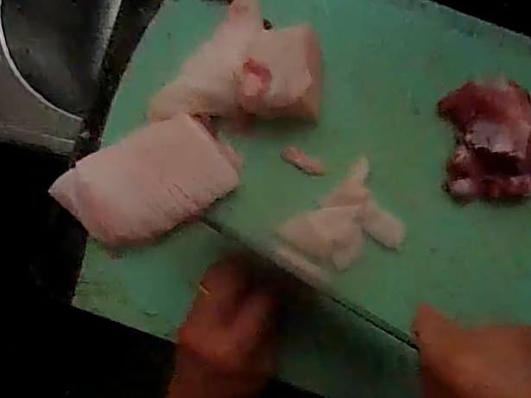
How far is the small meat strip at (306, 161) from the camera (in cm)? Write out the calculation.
Edge pixels: (282, 150), (324, 174)
Physical span ≈ 3.5 cm
Span in pixels = √((324 − 282)² + (174 − 150)²) = 48 px
Focal length ≈ 500 px
Depth = focal length × physical span / span in pixels = 500 × 3.5 / 48 = 36.5 cm
